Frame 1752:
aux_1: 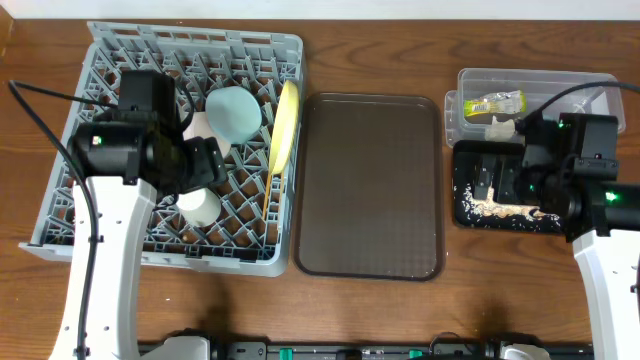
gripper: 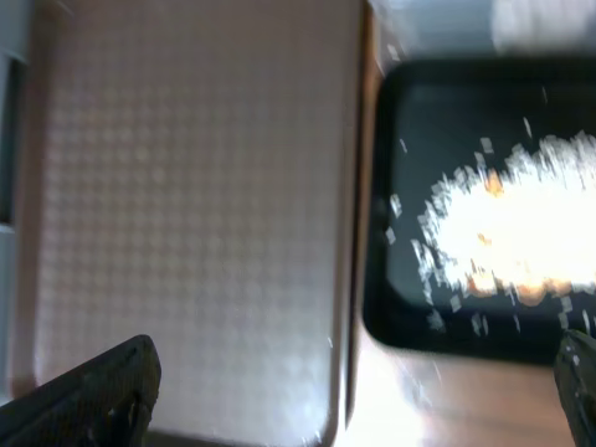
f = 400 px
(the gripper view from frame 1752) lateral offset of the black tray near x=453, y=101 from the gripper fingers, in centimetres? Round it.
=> 7 right
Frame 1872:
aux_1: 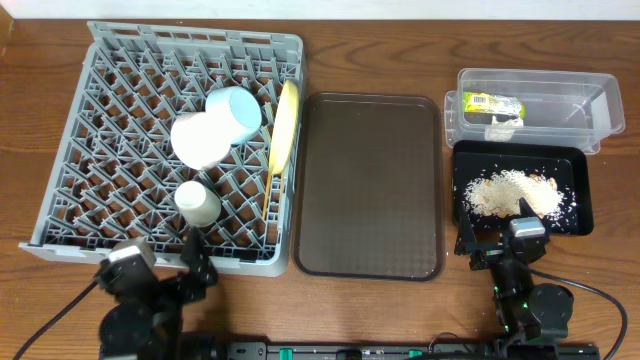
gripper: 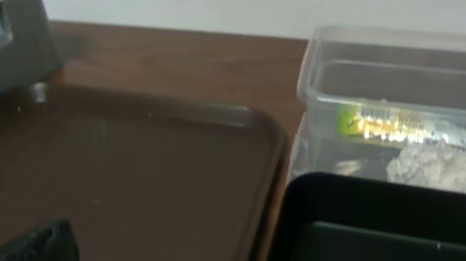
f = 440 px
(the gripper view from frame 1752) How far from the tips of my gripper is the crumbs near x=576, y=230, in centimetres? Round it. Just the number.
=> 23
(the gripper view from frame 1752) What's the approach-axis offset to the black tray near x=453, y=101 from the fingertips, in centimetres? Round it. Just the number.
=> 22
